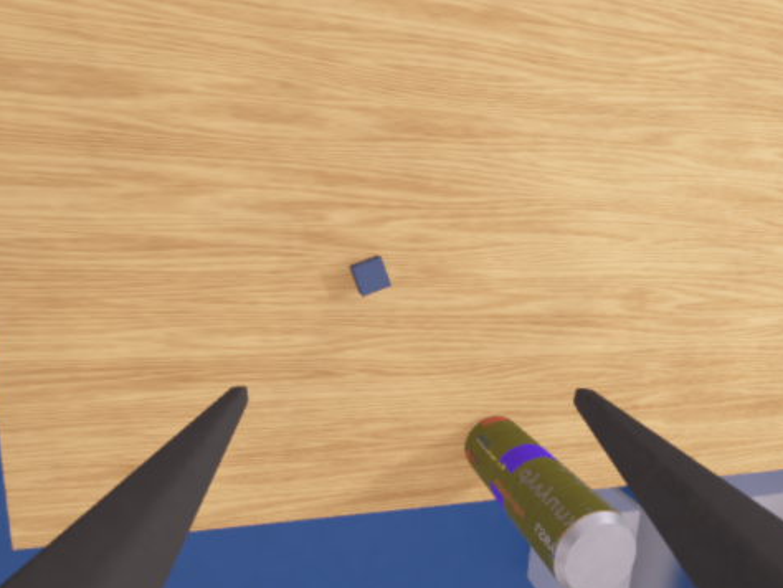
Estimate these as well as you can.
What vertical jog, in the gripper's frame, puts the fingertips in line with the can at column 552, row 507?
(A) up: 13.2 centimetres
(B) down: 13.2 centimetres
B

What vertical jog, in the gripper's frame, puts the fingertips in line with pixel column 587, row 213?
Up: 1.3 centimetres

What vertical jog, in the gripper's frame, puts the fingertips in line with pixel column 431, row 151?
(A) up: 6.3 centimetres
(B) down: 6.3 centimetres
A

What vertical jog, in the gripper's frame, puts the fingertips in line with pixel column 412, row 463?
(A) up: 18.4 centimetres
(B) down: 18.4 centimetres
B

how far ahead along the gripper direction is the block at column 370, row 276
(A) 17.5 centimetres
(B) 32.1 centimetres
A

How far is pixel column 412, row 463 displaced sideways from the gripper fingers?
Right: 1.8 centimetres

